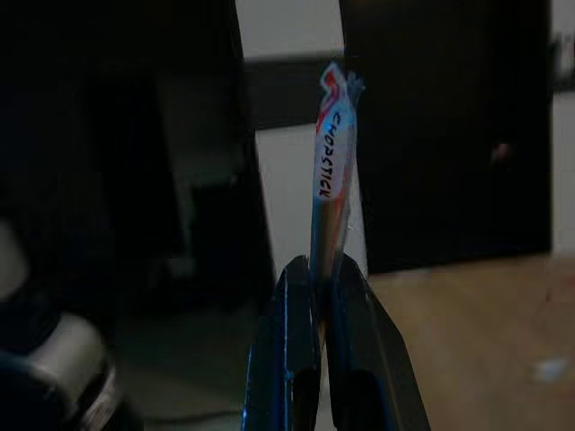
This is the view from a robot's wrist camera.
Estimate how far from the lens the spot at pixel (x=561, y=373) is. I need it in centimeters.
about 42.8 cm
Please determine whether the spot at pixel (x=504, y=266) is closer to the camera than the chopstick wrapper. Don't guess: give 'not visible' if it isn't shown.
no
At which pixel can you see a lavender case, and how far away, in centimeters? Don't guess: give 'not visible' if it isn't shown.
not visible
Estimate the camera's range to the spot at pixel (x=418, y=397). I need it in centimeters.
about 6.5 cm
